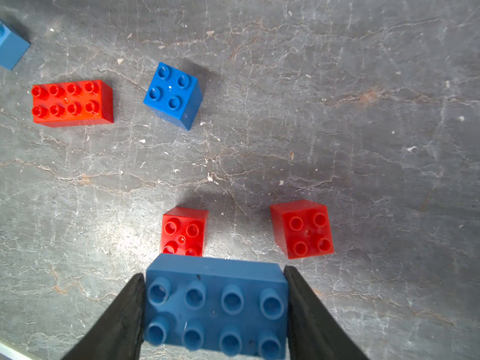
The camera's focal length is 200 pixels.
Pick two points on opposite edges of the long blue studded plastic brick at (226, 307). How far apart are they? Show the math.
Actual size ≈ 5.2 cm
Edge pixels: (146, 300), (286, 313)
Size in the image = √((286 - 146)² + (313 - 300)²) = 141 px
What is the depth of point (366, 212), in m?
0.18
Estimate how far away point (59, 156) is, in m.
0.20
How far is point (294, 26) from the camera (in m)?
0.19
